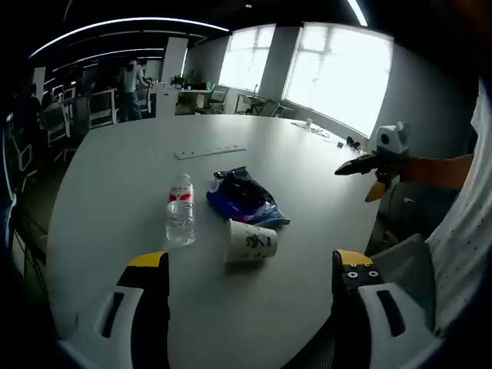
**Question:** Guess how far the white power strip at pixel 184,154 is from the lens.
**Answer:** 523 mm

